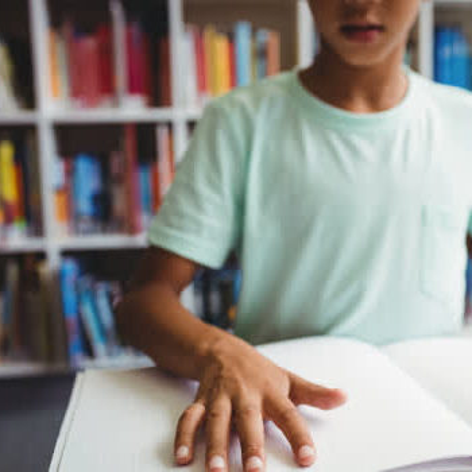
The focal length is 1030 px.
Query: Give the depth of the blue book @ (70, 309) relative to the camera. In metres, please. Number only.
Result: 2.449
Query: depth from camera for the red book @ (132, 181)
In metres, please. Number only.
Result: 2.470
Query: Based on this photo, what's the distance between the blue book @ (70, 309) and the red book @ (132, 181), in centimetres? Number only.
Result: 33.9
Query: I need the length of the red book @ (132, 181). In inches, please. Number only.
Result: 10.4
